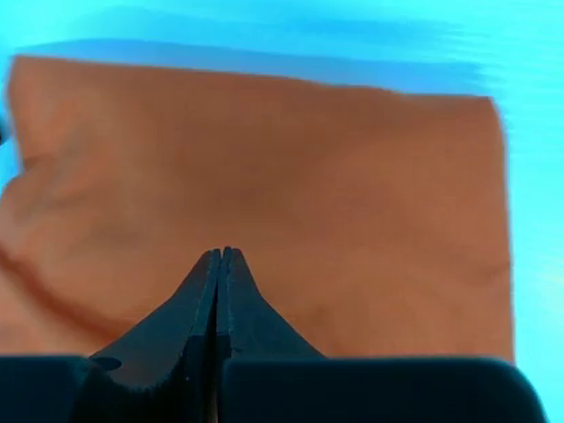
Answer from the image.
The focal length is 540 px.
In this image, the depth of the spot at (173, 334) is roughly 88 millimeters.
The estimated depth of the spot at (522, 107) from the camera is 211 millimeters.
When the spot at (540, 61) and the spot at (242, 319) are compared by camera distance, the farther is the spot at (540, 61).
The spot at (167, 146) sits 252 millimeters from the camera.
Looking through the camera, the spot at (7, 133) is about 284 millimeters away.
